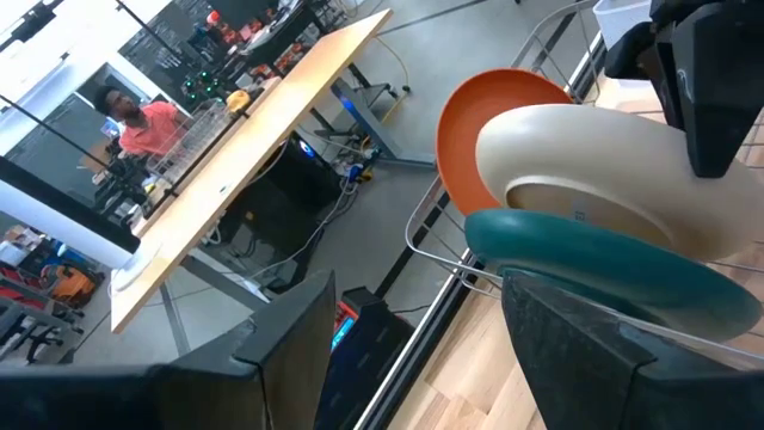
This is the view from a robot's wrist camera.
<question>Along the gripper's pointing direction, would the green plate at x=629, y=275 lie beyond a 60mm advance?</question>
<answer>Yep.</answer>
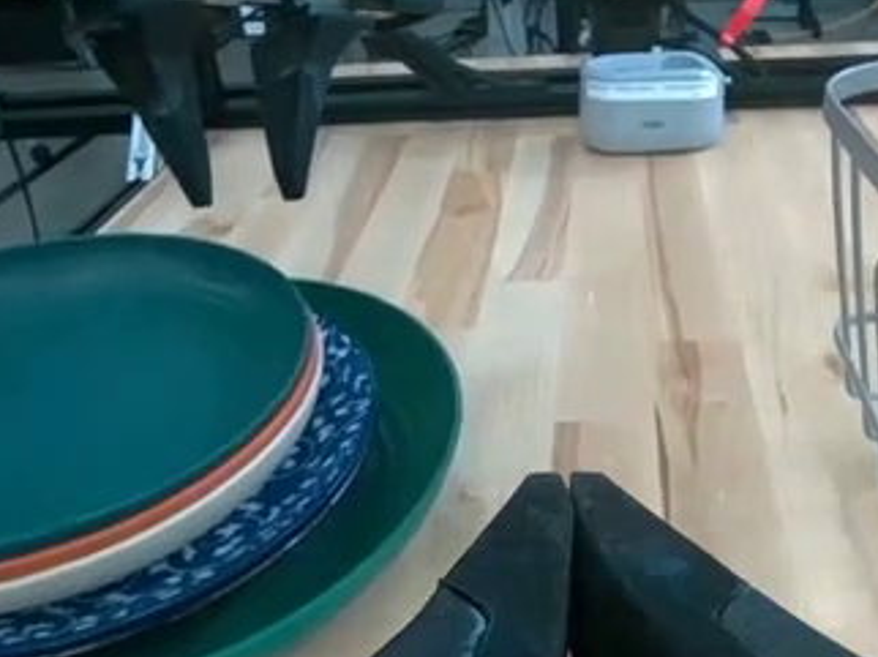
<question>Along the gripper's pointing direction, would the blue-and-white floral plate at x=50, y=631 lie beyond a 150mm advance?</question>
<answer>Nope.</answer>
